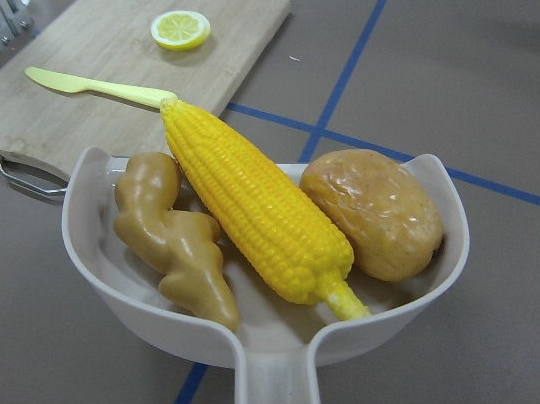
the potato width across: 2.0 inches
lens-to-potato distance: 9.4 inches
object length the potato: 3.1 inches
